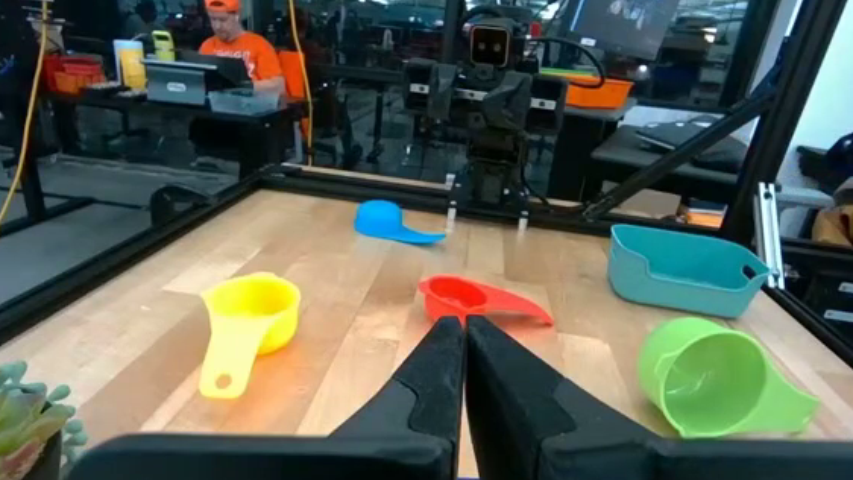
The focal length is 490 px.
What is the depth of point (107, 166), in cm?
382.8
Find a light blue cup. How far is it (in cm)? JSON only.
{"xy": [670, 255], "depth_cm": 60.1}
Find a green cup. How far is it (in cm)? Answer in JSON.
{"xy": [720, 392], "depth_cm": 35.9}
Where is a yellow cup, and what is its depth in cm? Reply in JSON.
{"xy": [251, 303], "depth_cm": 41.9}
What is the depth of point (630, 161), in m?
1.03
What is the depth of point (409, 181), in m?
0.85
